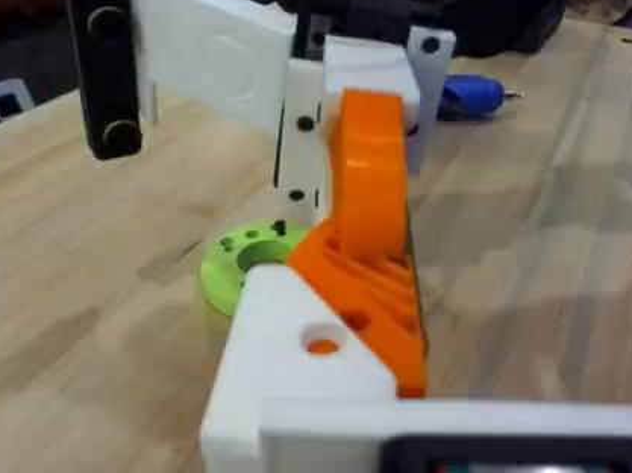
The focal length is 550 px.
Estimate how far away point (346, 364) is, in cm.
12.5
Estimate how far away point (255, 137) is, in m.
0.575
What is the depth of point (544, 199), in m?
0.499
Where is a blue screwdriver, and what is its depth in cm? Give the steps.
Pixel: (475, 93)
Edges: (480, 76), (480, 117)
Size in pixels = 117 - 76 = 41 px
True size: about 4.4 cm
Distance from the camera = focal length * true size / size in pixels = 550 * 4.4 / 41 = 59.0 cm
